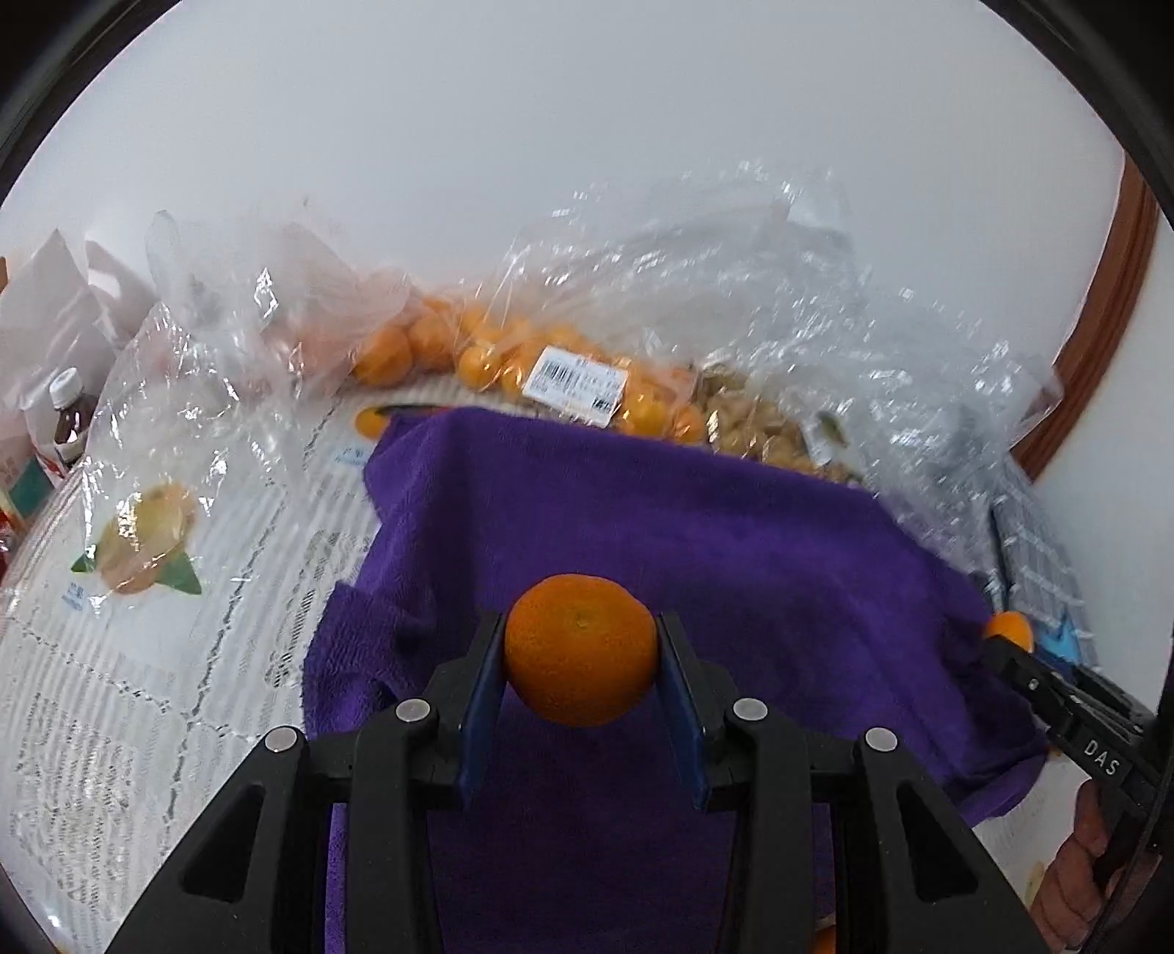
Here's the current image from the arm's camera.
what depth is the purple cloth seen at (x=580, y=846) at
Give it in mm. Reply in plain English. Looking through the camera, the purple cloth seen at (x=580, y=846) is about 111mm away.
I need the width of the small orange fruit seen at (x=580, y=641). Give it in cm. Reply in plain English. For the small orange fruit seen at (x=580, y=641), the width is 3.7cm.
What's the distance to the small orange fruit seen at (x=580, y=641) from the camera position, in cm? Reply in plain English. From the viewpoint of this photo, the small orange fruit seen at (x=580, y=641) is 10.0cm away.
